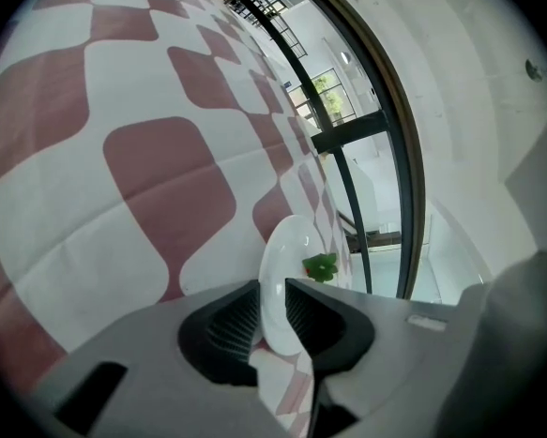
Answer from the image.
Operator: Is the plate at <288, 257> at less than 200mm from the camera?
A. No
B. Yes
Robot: B.
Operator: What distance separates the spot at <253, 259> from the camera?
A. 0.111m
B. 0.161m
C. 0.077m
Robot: A.
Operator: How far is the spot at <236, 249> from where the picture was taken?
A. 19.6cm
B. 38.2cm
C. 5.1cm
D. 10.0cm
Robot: D.
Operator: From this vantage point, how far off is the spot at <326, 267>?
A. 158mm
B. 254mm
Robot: A.
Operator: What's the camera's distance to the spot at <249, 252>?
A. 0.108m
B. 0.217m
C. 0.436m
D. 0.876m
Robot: A.
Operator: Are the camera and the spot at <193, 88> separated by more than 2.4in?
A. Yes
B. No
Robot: A.
